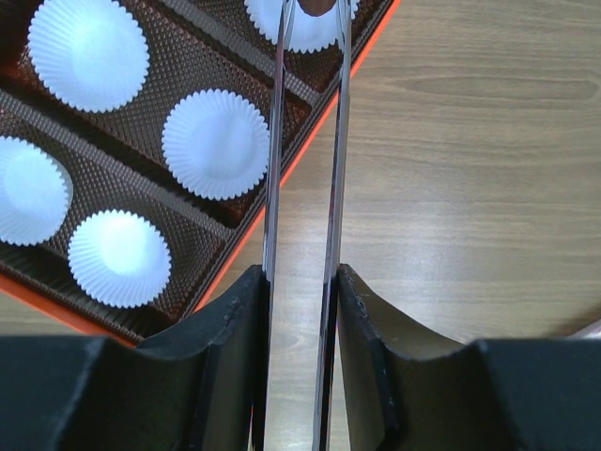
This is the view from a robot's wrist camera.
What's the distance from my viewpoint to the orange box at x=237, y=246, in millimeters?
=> Depth: 235 mm.
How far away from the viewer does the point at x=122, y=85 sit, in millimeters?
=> About 226 mm from the camera.
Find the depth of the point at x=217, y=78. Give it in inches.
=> Around 9.7 in.
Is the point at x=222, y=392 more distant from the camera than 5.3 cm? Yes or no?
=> yes
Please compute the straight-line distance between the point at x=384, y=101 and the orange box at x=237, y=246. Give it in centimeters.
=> I'd say 15.3 cm.
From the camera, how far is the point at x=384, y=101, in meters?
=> It's 0.273 m away.
